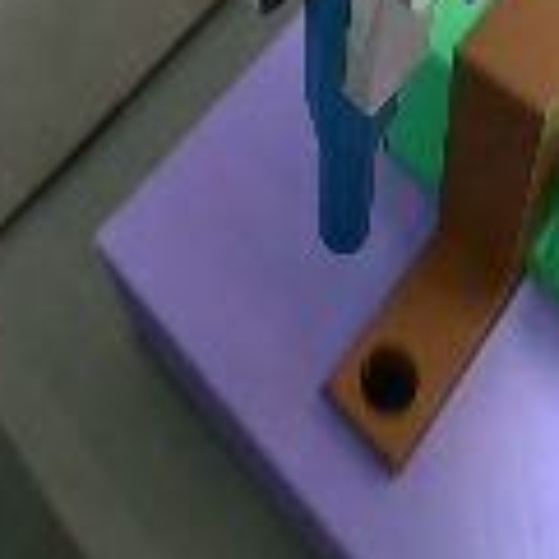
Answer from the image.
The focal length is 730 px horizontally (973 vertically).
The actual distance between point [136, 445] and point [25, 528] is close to 5 centimeters.
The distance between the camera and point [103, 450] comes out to 31 centimeters.
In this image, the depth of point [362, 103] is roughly 15 centimeters.
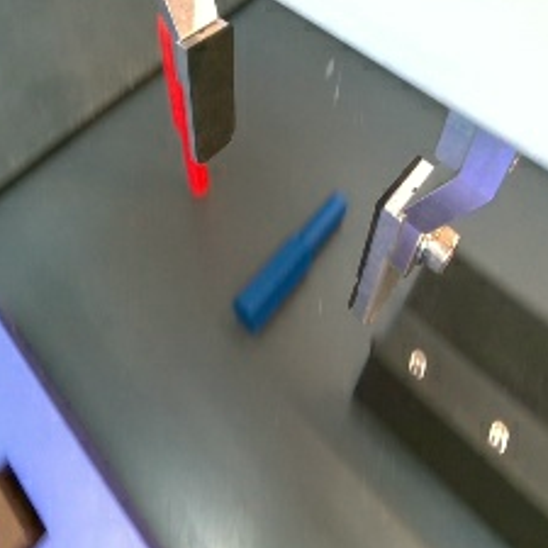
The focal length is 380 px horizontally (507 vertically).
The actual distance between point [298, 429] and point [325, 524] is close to 4 centimeters.
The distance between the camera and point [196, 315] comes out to 25 centimeters.
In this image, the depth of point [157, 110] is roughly 34 centimeters.
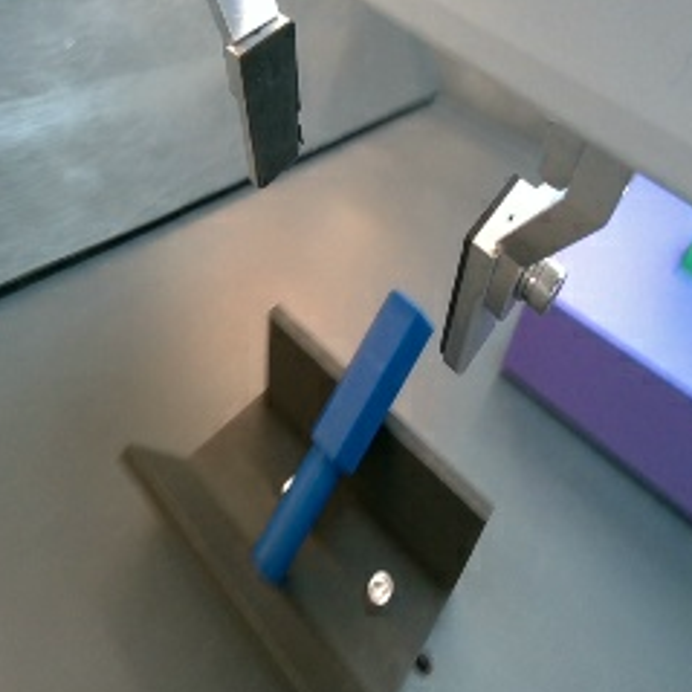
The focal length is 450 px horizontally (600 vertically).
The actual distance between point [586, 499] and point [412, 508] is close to 12 centimeters.
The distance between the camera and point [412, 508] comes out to 20 centimeters.
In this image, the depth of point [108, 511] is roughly 20 centimeters.
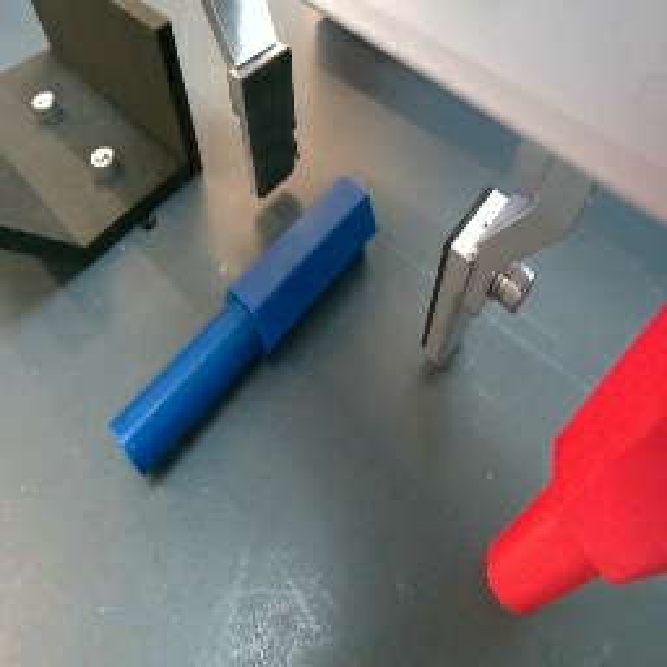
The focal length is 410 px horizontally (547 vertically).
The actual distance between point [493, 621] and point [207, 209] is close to 15 centimeters.
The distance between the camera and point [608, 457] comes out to 6 centimeters.
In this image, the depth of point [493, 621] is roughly 10 centimeters.
